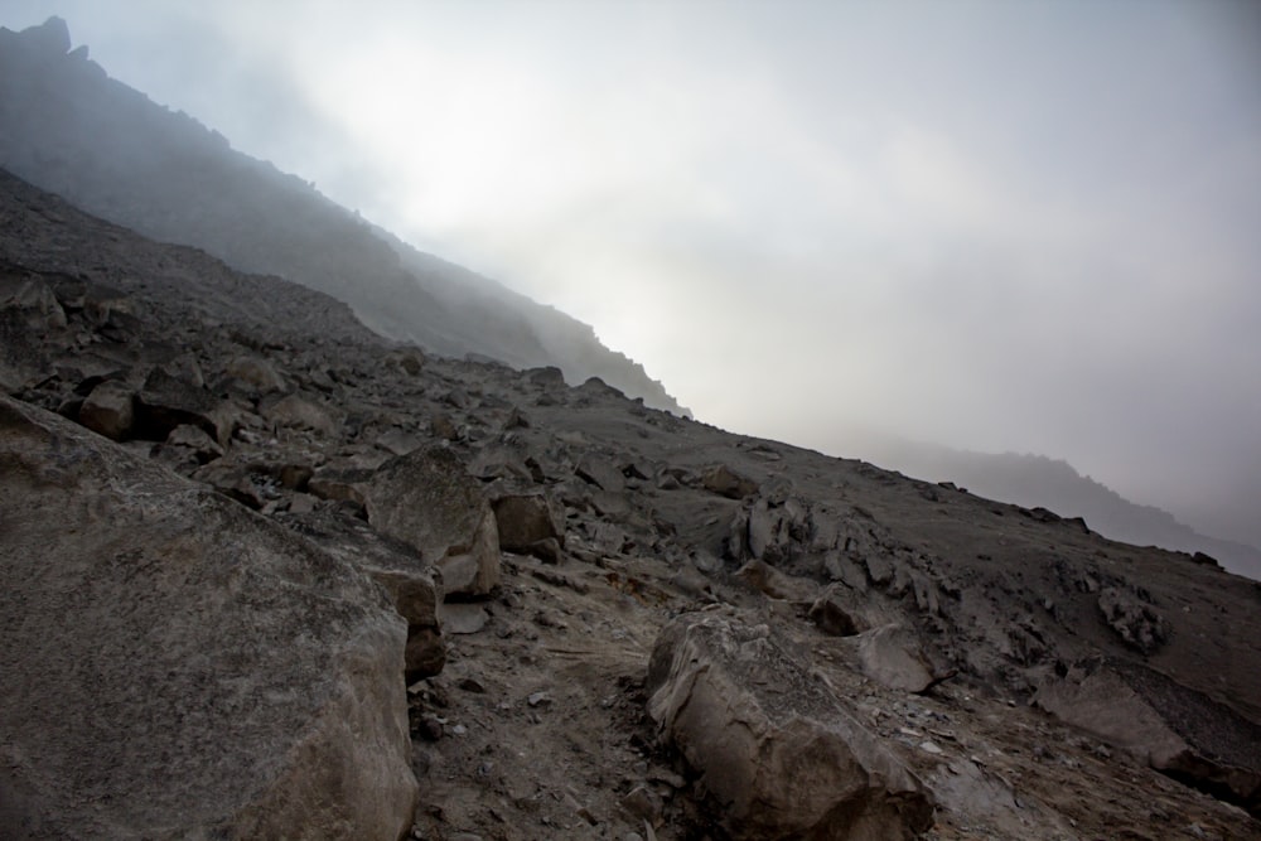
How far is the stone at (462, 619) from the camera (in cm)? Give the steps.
Opposite edges: (440, 619), (490, 619)
Real size ~ 31.2 cm
Size in the image = 490 - 440 = 50 px
Focal length ~ 660 px
Depth = focal length * real size / size in the image = 660 * 31.2 / 50 = 411.8 cm
